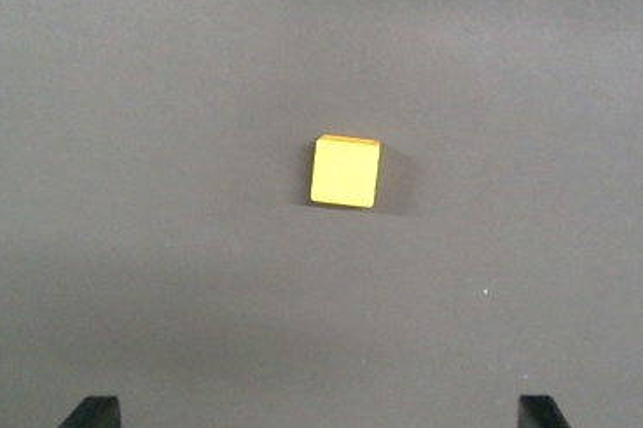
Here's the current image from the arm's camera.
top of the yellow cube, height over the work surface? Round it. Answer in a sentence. Measured up from the work surface, the highest point of the yellow cube is at 0.05 m.
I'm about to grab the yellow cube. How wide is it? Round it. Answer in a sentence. For the yellow cube, the width is 0.05 m.
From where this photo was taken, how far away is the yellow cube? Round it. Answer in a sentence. Along the camera's viewing axis, the yellow cube is 0.53 m out.
